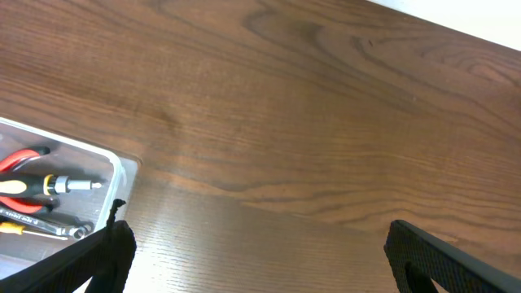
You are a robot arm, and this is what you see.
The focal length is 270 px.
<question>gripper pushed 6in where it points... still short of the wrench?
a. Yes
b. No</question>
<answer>a.</answer>
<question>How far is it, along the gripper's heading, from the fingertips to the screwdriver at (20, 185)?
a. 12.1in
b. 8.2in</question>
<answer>b.</answer>
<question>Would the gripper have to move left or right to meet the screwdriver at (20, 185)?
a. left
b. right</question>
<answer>a.</answer>
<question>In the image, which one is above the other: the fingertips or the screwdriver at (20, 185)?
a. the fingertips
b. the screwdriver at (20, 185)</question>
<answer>b.</answer>
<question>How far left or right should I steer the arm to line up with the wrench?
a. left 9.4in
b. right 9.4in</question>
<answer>a.</answer>
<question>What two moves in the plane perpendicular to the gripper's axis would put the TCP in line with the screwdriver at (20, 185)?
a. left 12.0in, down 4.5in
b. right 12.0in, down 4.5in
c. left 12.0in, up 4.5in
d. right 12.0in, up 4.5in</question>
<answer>a.</answer>
